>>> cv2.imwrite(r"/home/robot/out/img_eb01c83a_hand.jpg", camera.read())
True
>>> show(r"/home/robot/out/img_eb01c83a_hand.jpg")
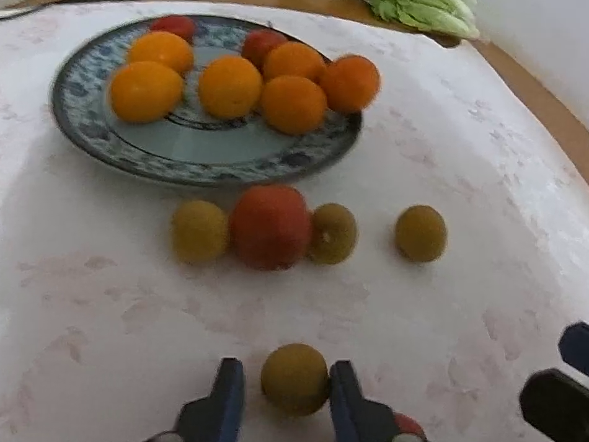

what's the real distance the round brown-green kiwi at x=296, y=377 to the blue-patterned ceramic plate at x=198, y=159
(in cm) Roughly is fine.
11 cm
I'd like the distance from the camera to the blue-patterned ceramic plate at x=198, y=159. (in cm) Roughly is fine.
17 cm
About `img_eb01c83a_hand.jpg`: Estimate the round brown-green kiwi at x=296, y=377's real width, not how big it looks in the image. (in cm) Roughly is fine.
2 cm
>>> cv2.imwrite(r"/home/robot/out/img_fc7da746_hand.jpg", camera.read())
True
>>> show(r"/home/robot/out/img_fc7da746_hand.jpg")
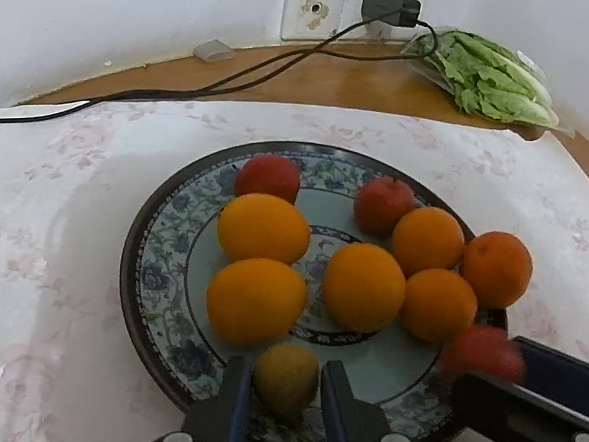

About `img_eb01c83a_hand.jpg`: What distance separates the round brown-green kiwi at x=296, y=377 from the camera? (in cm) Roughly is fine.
11 cm
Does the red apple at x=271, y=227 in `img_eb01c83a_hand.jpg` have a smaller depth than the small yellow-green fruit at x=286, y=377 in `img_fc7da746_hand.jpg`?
no
